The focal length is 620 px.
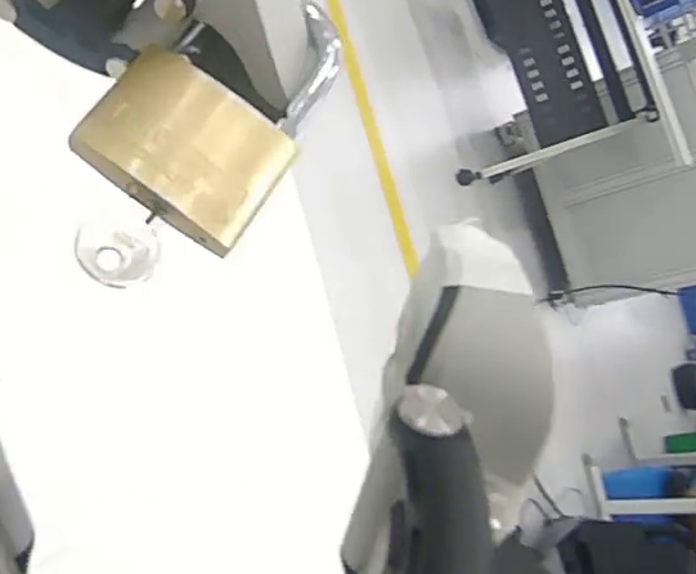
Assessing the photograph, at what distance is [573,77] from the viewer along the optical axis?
110.50 inches

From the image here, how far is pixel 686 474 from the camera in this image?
3.44m

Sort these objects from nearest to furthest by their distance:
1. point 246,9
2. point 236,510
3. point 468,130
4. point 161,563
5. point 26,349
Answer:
point 246,9, point 26,349, point 161,563, point 236,510, point 468,130

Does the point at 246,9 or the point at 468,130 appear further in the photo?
the point at 468,130

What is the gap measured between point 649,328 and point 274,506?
4.96m

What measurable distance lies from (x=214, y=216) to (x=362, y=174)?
83.52 inches

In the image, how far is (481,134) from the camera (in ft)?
10.90

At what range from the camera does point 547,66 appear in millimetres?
2840

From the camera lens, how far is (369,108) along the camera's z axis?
242.2 centimetres

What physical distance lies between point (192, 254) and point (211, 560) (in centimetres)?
21.5

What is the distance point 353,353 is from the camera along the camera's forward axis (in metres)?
1.89

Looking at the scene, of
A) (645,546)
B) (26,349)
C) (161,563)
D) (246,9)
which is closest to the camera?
(246,9)

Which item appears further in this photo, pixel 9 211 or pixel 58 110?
pixel 58 110

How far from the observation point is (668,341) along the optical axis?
210.06 inches

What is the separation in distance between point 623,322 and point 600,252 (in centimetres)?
132.8

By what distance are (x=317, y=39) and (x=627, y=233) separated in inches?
129.63

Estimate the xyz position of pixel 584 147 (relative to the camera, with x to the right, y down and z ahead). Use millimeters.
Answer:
(1093, -655, 3279)

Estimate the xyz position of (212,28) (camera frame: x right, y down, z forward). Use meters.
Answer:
(-0.032, -0.065, 0.151)

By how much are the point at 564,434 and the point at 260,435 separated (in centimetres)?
284.6

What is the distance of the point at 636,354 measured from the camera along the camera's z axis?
445.8 cm

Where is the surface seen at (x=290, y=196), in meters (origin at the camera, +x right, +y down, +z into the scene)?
(-0.050, -0.081, 0.570)

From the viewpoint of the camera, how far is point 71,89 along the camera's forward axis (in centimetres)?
39.1
